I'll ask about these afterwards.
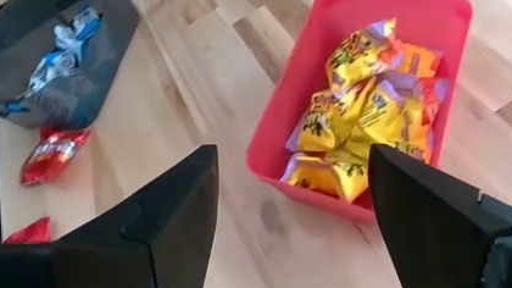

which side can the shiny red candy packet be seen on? Left.
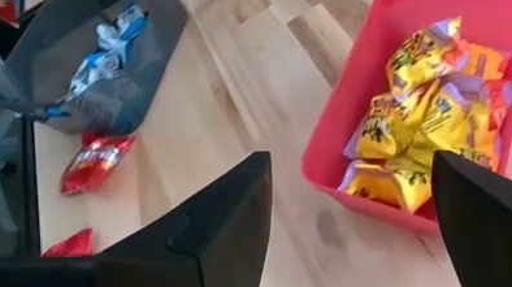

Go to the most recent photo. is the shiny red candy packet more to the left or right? Left.
